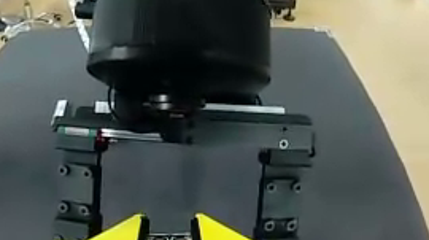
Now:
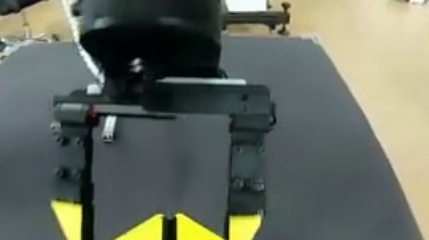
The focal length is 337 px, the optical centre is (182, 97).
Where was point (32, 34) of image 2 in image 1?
[33, 13]
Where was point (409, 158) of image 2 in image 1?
[412, 152]
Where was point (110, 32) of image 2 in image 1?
[129, 62]
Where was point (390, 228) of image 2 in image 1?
out of view
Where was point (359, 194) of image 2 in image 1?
[376, 205]
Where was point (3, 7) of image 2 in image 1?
out of view
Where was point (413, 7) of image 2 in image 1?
out of view
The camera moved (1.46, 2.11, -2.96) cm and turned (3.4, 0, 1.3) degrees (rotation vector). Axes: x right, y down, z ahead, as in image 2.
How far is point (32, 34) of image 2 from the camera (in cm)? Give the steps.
Same point in image 1: (33, 13)
Lens distortion: too large to triangulate
Depth ≈ 255.1 cm
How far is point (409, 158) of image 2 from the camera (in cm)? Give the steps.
Same point in image 1: (412, 152)
Lens distortion: too large to triangulate
Depth ≈ 131.9 cm
